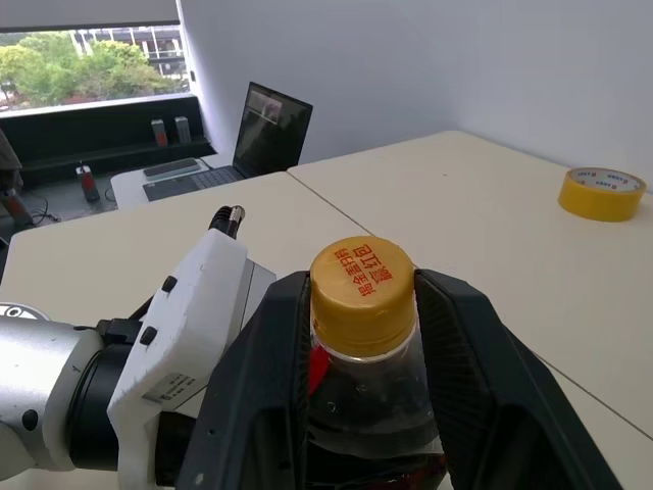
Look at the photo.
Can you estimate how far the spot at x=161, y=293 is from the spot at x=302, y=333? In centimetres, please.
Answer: 8.1 cm.
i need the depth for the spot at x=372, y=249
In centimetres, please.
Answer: 10.1 cm.
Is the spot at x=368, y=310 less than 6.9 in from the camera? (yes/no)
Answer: Yes.
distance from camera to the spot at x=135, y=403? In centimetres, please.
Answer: 11.5 cm.
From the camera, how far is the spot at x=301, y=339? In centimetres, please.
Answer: 7.0 cm.
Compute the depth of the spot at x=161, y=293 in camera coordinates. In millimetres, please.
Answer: 135 mm.
